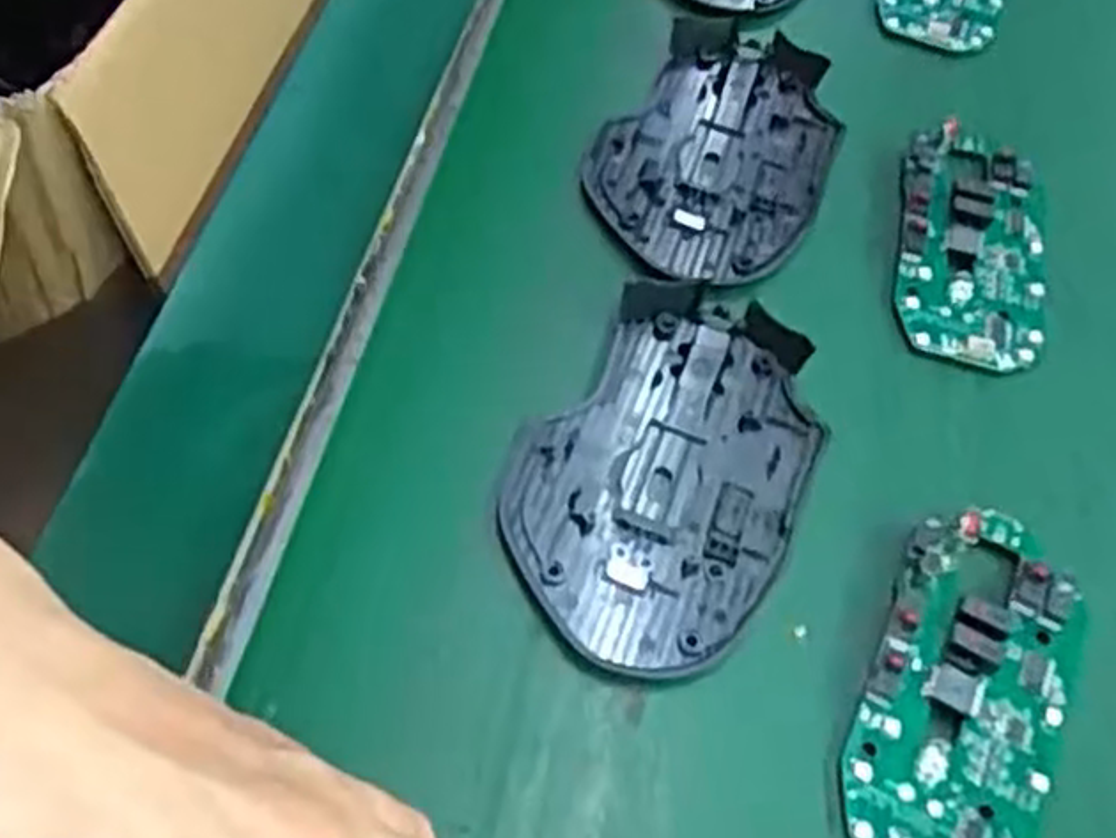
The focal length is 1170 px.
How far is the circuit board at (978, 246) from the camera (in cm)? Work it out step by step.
Opposite edges: (952, 117), (943, 361)
True size ≈ 8.1 cm
Apparent size = √((952 − 943)² + (361 − 117)²) = 244 px
Depth = focal length × true size ÷ apparent size = 1170 × 8.1 ÷ 244 = 38.8 cm
